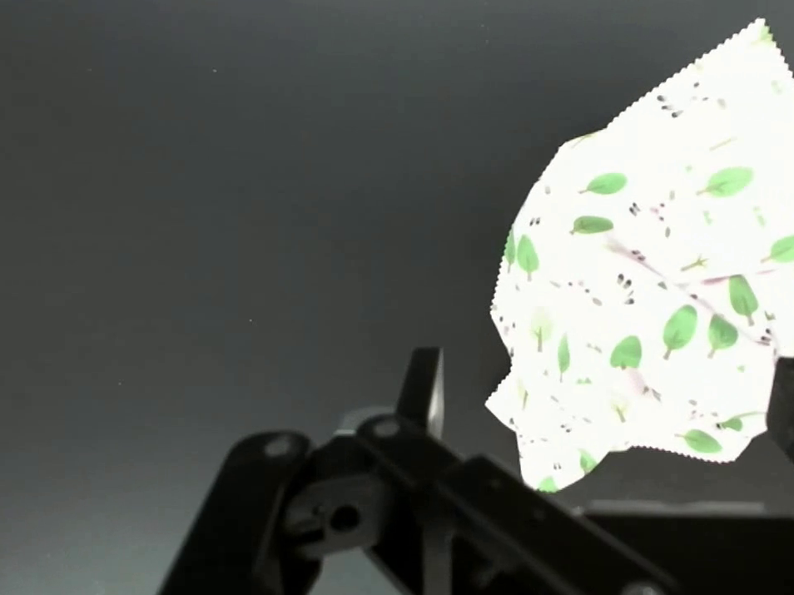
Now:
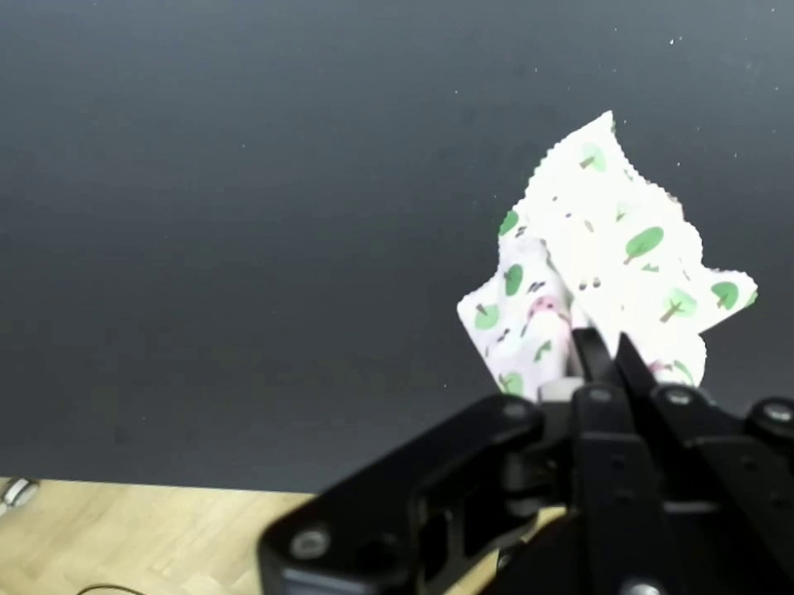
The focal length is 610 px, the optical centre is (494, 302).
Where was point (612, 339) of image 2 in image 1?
moved
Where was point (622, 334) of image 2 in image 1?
moved
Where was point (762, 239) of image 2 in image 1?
out of view
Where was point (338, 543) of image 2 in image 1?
on the gripper
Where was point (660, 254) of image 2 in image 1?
moved
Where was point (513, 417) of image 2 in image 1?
on the gripper
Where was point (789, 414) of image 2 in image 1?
on the gripper
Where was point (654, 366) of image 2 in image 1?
moved
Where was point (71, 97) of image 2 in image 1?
[34, 179]
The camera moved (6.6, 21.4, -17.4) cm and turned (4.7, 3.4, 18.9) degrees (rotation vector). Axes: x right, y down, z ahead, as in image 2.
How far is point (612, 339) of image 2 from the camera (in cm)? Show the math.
In image 1: it moved, so can't triangulate
Depth ≈ 16.0 cm
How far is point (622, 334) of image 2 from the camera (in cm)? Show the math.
In image 1: it moved, so can't triangulate
Depth ≈ 16.4 cm
